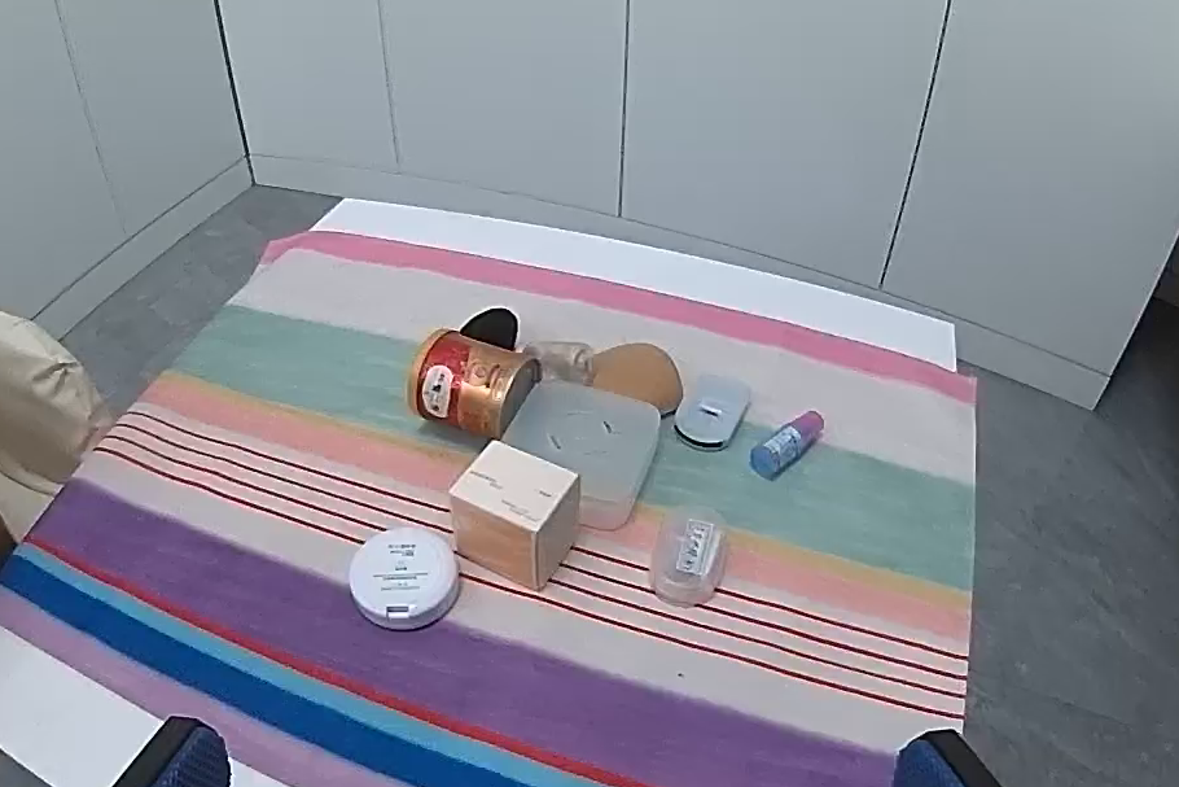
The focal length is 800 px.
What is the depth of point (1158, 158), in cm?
81.7
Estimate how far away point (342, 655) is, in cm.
38.5
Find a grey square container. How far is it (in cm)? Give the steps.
Position in the image: (588, 444)
Edge pixels: (513, 420), (646, 479)
Span in the image = √((646 − 513)² + (479 − 420)²) = 145 px
True span ≈ 8.3 cm
Depth = focal length × true span ÷ span in the image = 800 × 8.3 ÷ 145 = 45.8 cm
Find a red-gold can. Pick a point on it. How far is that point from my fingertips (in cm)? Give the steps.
Where the fingertips would meet: pixel (561, 718), depth ≈ 12.9 cm
Red-gold can: pixel (472, 381), depth ≈ 44.3 cm
Ahead = object depth − fingertip depth = 44.3 − 12.9 = 31.4 cm
Right of the fingertips ≈ -4.7 cm
Down from the fingertips ≈ -10.2 cm
Distance = √(ahead² + right² + down²) = √(31.4² + (-4.7)² + (-10.2)²) = 33.3 cm
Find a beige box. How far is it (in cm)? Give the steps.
Position in the image: (515, 511)
Edge pixels: (486, 567), (540, 458)
Span in the image = √((540 − 486)² + (567 − 458)²) = 122 px
True span ≈ 6.3 cm
Depth = focal length × true span ÷ span in the image = 800 × 6.3 ÷ 122 = 41.3 cm
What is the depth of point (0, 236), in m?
1.10
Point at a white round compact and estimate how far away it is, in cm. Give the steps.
Position in the image: (404, 580)
Edge pixels: (349, 587), (459, 570)
Span in the image = √((459 − 349)² + (587 − 570)²) = 111 px
True span ≈ 5.7 cm
Depth = focal length × true span ÷ span in the image = 800 × 5.7 ÷ 111 = 41.1 cm
